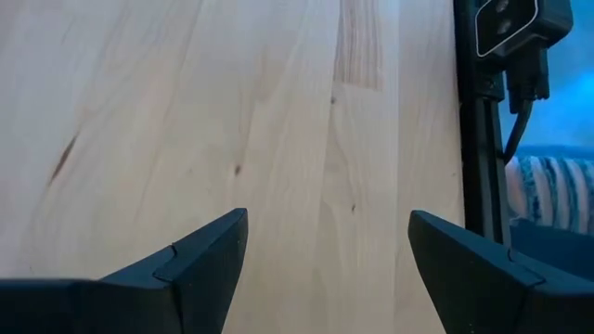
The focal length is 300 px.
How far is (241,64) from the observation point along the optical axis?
190 mm

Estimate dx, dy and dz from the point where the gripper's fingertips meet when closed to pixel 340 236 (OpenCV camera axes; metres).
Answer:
(0.013, 0.018, 0.060)

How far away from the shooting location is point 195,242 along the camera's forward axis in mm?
76

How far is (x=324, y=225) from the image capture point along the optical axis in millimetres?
170

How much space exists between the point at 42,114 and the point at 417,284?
0.23 m

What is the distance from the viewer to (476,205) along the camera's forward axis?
0.637ft

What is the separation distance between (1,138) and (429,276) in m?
0.20

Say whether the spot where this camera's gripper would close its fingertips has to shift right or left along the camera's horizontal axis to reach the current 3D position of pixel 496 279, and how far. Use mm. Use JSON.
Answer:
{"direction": "right", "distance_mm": 33}

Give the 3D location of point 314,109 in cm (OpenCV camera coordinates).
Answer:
(0.9, -3.9, 19.1)

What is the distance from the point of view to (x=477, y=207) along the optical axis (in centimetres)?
19.3

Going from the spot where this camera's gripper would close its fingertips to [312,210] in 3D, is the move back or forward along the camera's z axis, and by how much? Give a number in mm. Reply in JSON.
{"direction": "forward", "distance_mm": 62}

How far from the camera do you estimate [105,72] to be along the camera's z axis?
0.561 feet

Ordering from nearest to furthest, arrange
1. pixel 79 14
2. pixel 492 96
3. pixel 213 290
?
pixel 213 290 → pixel 79 14 → pixel 492 96

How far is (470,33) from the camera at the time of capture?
0.23m

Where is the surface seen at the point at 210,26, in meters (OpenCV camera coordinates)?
(-0.058, -0.093, 0.194)

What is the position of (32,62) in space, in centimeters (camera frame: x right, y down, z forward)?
(-14.8, -5.9, 16.5)

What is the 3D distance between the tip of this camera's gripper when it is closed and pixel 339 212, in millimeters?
66

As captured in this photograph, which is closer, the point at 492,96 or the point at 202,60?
the point at 202,60

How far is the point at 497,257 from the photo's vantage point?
0.226ft

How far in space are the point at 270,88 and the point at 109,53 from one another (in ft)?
0.32

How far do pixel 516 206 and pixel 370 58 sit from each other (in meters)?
0.14

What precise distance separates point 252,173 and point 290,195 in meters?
0.03

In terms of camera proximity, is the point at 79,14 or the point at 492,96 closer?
the point at 79,14

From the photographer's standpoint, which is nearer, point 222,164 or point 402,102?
point 222,164

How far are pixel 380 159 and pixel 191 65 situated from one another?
13.1 cm

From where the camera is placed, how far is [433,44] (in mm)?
229

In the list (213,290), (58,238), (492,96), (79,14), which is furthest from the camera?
(492,96)
